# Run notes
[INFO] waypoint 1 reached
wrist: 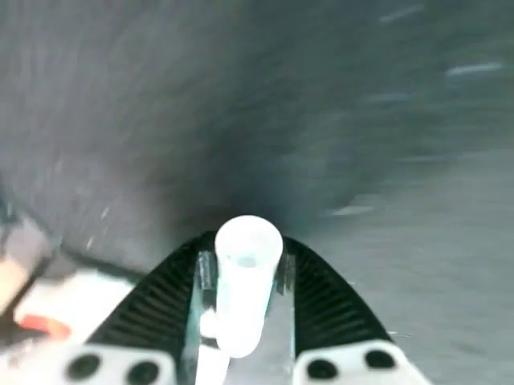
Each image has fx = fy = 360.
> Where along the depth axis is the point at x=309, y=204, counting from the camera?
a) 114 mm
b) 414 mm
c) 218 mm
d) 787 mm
a) 114 mm
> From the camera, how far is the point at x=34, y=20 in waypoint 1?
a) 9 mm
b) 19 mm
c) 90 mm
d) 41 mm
c) 90 mm
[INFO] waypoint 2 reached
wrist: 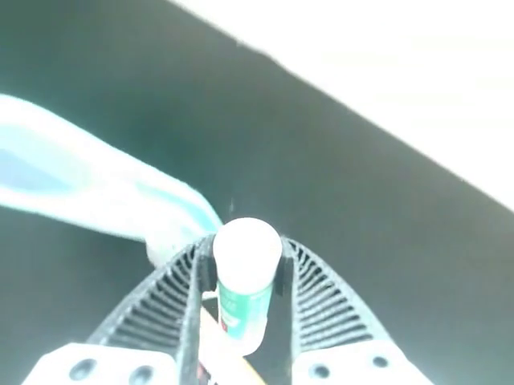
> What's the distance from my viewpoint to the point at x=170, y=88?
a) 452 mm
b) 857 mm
a) 452 mm
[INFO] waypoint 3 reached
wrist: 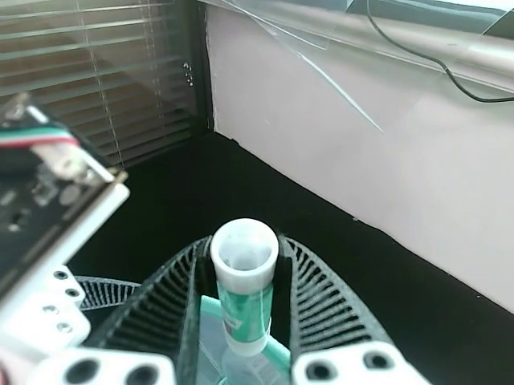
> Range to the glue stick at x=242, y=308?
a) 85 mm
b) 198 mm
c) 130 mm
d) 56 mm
c) 130 mm
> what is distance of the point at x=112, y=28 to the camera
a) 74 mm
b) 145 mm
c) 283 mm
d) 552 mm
d) 552 mm
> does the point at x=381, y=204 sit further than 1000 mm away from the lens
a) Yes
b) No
b) No
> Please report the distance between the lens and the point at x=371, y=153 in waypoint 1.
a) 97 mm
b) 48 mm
a) 97 mm
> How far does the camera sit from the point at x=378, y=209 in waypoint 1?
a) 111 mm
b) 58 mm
a) 111 mm
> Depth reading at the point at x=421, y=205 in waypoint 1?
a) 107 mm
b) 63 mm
a) 107 mm
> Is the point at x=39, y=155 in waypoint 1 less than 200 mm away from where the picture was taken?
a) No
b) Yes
b) Yes
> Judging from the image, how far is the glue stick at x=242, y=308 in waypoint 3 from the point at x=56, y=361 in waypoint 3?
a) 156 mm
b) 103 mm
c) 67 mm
c) 67 mm
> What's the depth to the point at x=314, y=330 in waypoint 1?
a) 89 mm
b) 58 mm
a) 89 mm
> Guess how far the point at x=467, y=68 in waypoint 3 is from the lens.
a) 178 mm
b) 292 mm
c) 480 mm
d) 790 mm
b) 292 mm
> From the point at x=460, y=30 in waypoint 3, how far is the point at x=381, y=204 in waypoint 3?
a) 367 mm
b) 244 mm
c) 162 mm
b) 244 mm
